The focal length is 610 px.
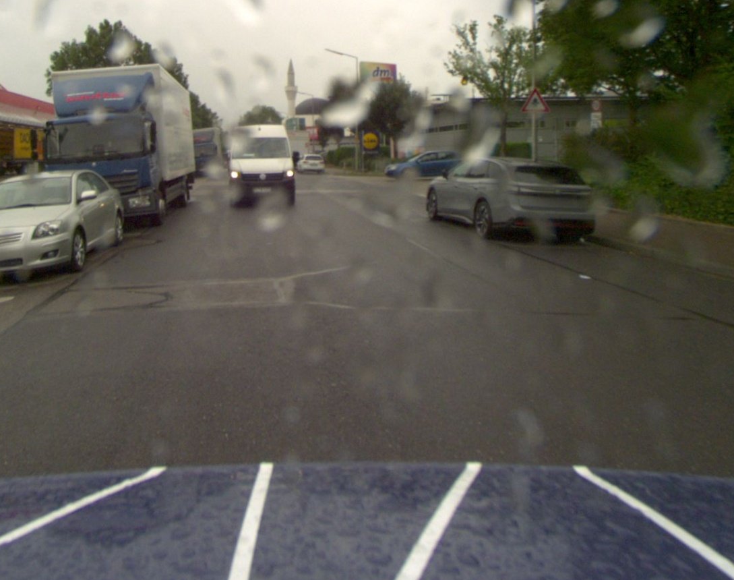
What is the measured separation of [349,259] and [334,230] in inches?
139

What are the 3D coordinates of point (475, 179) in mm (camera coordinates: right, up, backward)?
(2098, 2267, -12744)

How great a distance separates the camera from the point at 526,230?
36.2 feet

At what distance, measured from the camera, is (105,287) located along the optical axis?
306 inches

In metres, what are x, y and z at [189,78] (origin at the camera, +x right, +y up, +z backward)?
(-12.83, 14.85, -40.66)

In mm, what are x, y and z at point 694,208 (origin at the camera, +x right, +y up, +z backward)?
(6216, 1697, -13086)

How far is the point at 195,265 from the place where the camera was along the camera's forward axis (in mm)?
9323

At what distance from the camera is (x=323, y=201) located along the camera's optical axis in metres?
19.9

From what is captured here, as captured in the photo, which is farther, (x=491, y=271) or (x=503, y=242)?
(x=503, y=242)

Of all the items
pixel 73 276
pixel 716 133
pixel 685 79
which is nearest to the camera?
pixel 73 276

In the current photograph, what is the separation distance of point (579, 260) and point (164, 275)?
6678 millimetres

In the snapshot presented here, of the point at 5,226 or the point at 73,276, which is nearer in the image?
the point at 5,226

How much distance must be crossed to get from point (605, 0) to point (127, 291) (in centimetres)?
1670

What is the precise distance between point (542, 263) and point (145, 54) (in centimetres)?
3470

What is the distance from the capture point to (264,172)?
1737 cm

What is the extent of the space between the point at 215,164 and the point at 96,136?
3101cm

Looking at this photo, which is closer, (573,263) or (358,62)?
(573,263)

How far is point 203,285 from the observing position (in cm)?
798

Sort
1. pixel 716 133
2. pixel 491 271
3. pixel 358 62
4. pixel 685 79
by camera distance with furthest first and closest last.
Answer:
1. pixel 358 62
2. pixel 685 79
3. pixel 716 133
4. pixel 491 271

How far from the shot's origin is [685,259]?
10.3 metres

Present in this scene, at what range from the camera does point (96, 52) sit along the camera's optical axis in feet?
118

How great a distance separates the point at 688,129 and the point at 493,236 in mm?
4710

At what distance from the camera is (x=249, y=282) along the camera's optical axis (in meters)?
8.24
